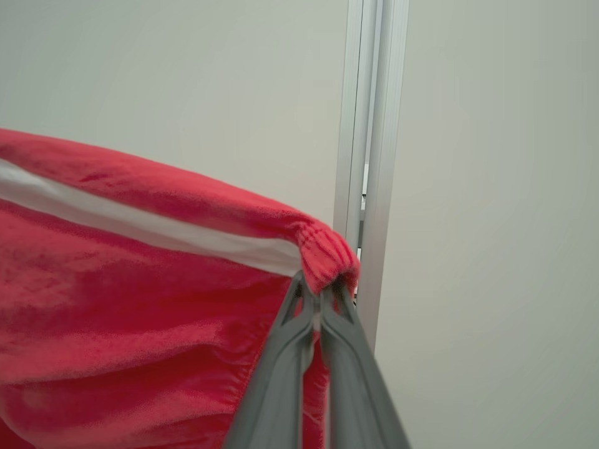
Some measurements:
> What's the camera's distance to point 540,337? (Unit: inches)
13.5 inches
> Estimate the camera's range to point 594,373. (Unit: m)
0.320 metres
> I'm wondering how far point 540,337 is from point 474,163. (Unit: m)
0.221 metres
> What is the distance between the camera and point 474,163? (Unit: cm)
32.9 centimetres
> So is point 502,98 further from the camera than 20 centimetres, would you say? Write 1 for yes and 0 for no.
1
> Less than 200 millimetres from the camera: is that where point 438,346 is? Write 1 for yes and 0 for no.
0
